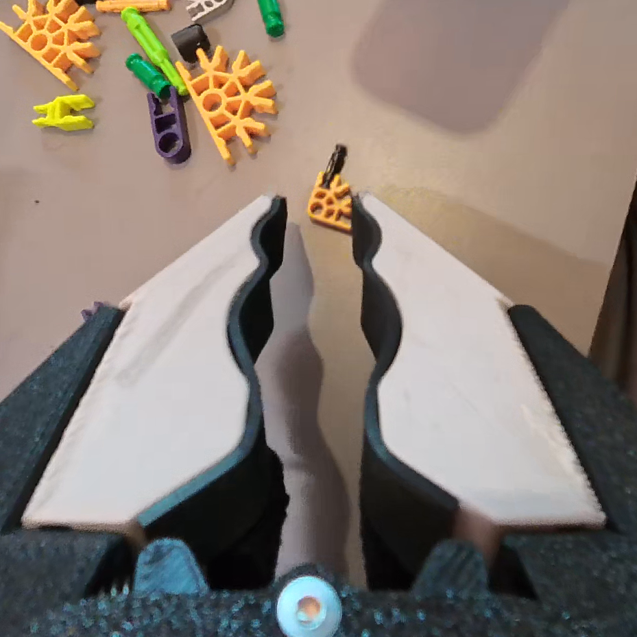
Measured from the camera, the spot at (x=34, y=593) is 60 mm away.
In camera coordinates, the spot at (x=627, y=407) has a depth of 78 mm.
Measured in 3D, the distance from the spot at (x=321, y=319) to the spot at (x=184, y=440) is 81 mm.
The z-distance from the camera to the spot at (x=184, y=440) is 74 mm.
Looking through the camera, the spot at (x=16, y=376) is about 172 mm away.
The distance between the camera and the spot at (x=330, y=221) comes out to 152 mm.
